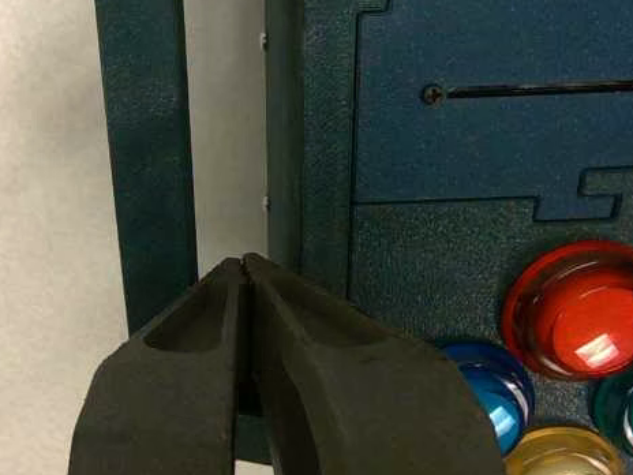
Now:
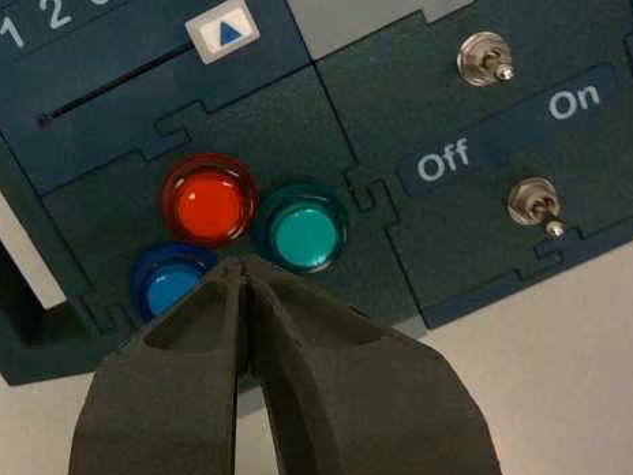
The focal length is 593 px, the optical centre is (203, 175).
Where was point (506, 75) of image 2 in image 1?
out of view
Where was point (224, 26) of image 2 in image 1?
out of view
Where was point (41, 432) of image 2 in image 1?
out of view
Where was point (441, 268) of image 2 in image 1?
out of view
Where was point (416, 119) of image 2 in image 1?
out of view
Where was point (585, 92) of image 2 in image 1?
out of view
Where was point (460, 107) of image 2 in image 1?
out of view
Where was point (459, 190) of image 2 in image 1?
out of view
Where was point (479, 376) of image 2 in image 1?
out of view
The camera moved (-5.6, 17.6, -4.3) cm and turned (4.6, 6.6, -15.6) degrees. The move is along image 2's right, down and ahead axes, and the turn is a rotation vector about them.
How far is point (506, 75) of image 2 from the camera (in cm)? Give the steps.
Same point in image 1: out of view, so can't triangulate
Estimated depth ≈ 18.1 cm
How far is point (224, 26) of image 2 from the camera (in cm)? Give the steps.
Same point in image 1: out of view, so can't triangulate
Estimated depth ≈ 16.9 cm
